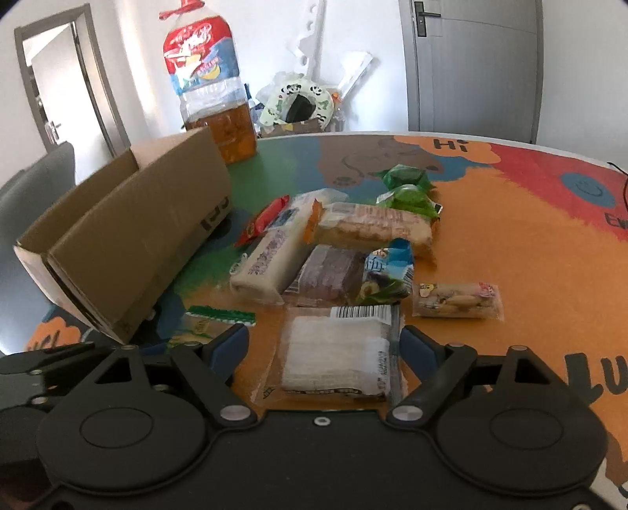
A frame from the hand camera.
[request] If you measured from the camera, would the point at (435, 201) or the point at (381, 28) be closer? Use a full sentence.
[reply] Checking the point at (435, 201) against the point at (381, 28), the one with less depth is the point at (435, 201).
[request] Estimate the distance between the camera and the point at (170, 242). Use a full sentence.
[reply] The camera sees the point at (170, 242) at a depth of 225 millimetres.
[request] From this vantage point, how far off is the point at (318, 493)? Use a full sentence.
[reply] In this image, the depth of the point at (318, 493) is roughly 36 millimetres.
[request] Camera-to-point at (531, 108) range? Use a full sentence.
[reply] The picture puts the point at (531, 108) at a depth of 1290 millimetres.
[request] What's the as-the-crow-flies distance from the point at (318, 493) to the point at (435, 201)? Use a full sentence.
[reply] The point at (435, 201) lies at a distance from the point at (318, 493) of about 286 millimetres.
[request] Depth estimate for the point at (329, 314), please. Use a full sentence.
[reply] The point at (329, 314) sits 167 millimetres from the camera.
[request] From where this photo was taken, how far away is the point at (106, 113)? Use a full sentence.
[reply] The estimated depth of the point at (106, 113) from the camera is 1875 millimetres.
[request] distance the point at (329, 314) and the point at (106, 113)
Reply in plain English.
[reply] Straight-line distance, the point at (329, 314) to the point at (106, 113): 2934 millimetres.
